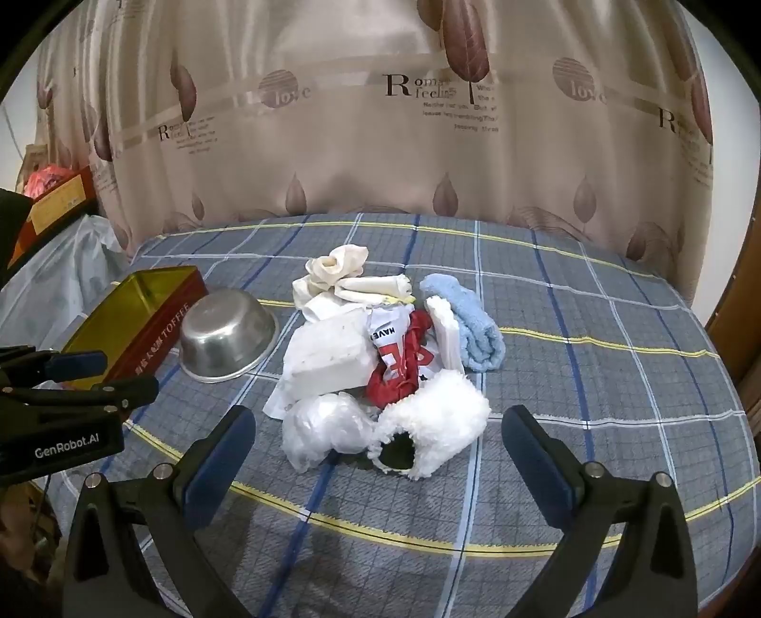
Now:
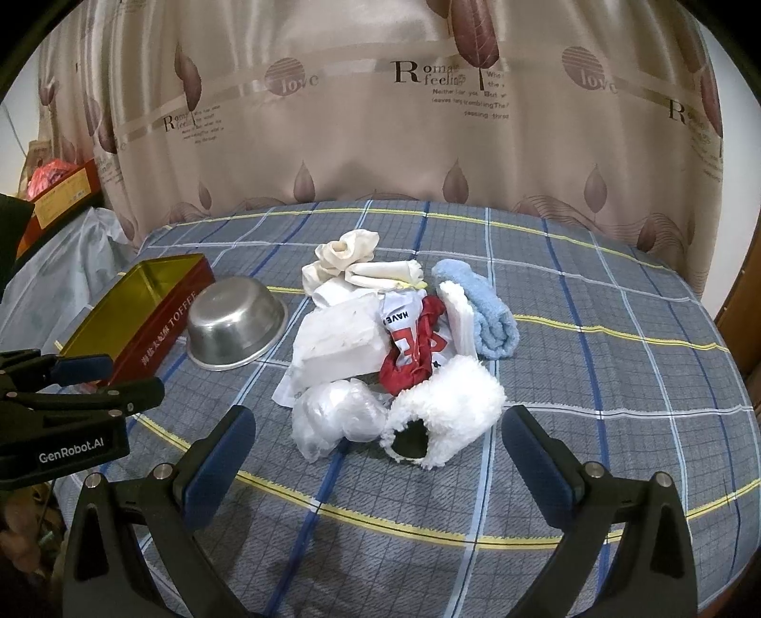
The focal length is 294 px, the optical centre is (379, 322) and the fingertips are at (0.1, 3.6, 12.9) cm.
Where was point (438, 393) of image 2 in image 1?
[423, 406]
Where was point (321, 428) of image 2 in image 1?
[310, 440]
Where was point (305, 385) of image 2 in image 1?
[295, 398]
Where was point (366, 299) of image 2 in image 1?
[355, 314]
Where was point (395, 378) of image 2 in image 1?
[382, 391]
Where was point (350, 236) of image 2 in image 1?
[339, 251]
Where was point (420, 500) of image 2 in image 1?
[407, 509]
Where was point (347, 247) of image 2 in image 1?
[337, 262]
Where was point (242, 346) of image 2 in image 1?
[234, 358]
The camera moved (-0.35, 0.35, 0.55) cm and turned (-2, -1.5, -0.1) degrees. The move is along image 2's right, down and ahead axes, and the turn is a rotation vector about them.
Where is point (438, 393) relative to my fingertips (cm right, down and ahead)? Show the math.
Same point in image 1: (423, 406)
Lens distortion: small
Corrected for the turn = (423, 406) rotated by (2, 1.5, 0.1) degrees = (430, 395)
Shift in x = 430 − 438 = -8 px, too small to triangulate
Depth by eye ≈ 16.2 cm
Right of the camera ≈ 3.4 cm
Down from the camera ≈ 4.0 cm
Offset = (right, down, depth) − fingertips = (3.4, 4.0, 16.2) − (0.1, 3.6, 12.9) = (3.3, 0.4, 3.3) cm
Between the fingers? no
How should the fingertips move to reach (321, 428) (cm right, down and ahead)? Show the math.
Same point in image 1: (310, 440)
Lens distortion: small
Corrected for the turn = (310, 440) rotated by (2, 1.5, 0.1) degrees = (319, 427)
Shift in x = 319 − 321 = -2 px, too small to triangulate
Depth by eye ≈ 17.4 cm
Right of the camera ≈ -3.6 cm
Down from the camera ≈ 6.6 cm
Offset = (right, down, depth) − fingertips = (-3.6, 6.6, 17.4) − (0.1, 3.6, 12.9) = (-3.7, 3.0, 4.5) cm
Between the fingers? no
